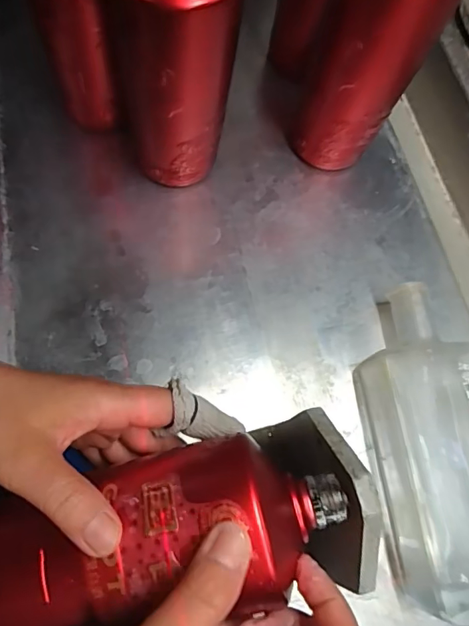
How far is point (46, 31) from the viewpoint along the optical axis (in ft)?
1.095

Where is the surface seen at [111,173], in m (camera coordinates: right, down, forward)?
(-0.113, -0.124, 0.414)

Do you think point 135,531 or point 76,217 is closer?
point 135,531

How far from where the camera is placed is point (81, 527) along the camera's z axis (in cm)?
19.9

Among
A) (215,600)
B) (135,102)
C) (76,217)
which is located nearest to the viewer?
(215,600)

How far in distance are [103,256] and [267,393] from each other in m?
0.176

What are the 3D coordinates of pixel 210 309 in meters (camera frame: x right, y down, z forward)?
(-0.023, -0.003, 0.385)

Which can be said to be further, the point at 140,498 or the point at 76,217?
the point at 76,217

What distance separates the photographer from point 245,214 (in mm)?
422

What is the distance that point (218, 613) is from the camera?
0.179 metres

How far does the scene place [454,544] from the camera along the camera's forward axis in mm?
306

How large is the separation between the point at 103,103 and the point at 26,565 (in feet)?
1.160

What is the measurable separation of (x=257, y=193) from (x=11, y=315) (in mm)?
235

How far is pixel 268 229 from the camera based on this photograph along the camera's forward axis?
0.422 m

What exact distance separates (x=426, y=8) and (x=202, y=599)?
0.344 m

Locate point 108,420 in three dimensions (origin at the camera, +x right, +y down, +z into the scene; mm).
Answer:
(-66, 55, 235)

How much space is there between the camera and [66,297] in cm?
37.4

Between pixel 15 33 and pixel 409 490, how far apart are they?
53.4cm

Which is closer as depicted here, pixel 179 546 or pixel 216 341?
pixel 179 546

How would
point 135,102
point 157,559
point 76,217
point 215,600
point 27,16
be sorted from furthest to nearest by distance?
point 27,16 → point 76,217 → point 135,102 → point 157,559 → point 215,600

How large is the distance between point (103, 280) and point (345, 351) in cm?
20.8

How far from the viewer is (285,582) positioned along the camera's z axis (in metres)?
0.218

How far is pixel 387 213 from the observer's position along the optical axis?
17.44 inches
